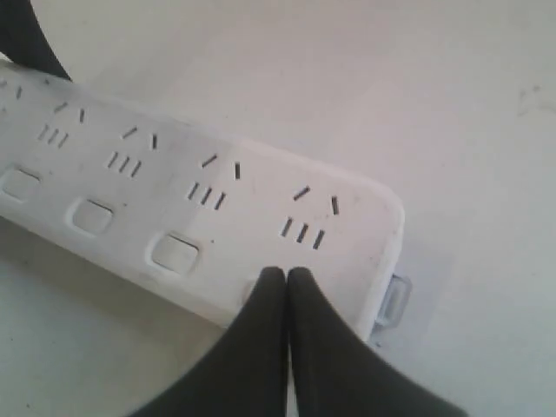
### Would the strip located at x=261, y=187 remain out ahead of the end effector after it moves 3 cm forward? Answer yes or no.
Yes

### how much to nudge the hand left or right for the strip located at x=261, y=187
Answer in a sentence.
The side offset from the fingertips to the strip located at x=261, y=187 works out to 0.4 cm left.

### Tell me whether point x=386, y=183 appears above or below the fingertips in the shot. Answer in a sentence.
In the shot, point x=386, y=183 is above the fingertips.

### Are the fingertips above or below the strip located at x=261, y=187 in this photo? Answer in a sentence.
The fingertips appear below the strip located at x=261, y=187 in the photo.

